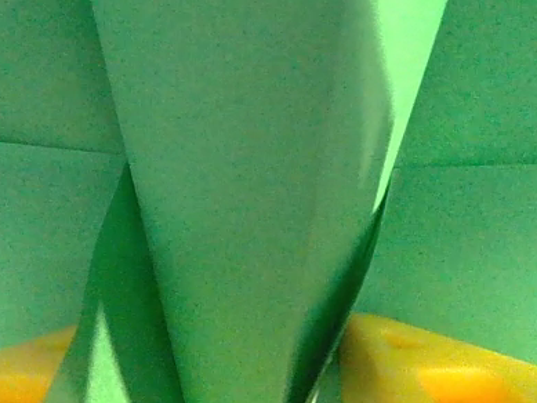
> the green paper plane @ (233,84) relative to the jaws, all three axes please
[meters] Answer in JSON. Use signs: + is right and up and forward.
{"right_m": 0.000, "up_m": 0.051, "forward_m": -0.010}
